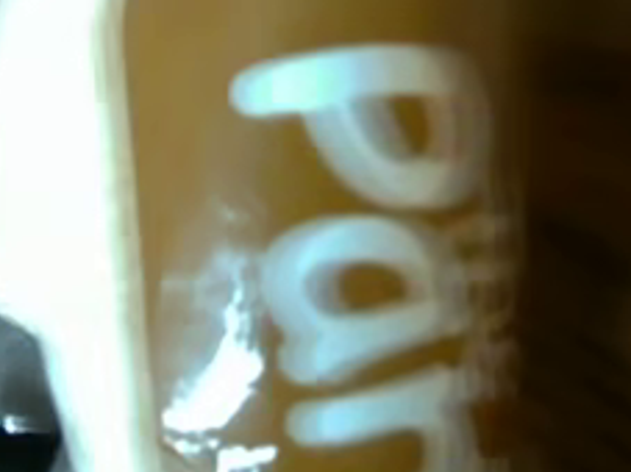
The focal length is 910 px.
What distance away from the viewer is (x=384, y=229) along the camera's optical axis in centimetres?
5.8

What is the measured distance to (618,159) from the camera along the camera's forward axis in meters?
0.091

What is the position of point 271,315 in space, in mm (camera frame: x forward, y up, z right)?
(58, -5, -3)

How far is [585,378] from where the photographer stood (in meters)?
0.098

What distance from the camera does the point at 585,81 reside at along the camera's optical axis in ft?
0.305

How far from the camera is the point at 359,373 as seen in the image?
59 millimetres

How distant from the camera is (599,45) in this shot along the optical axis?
0.091 metres

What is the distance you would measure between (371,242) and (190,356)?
1.4 cm

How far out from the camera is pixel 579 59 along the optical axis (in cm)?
9.3

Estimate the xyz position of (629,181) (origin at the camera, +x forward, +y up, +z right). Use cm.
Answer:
(9.1, 0.5, 3.2)

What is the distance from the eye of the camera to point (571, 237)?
0.097m

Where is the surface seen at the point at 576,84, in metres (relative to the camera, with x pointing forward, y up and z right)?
(0.094, 0.016, 0.027)

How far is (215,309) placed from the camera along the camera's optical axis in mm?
58
